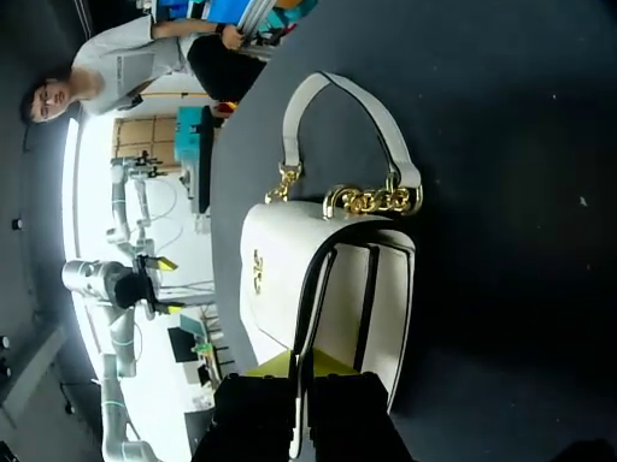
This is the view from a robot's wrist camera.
- What distance is the spot at 472,93 from the camera at? Roughly is fine.
- 94 mm.
- Say the depth of the spot at 127,219. Roughly is fine.
- 1246 mm.
- Please report the distance between the lens and the spot at 199,150. Roughly is fine.
- 1404 mm.
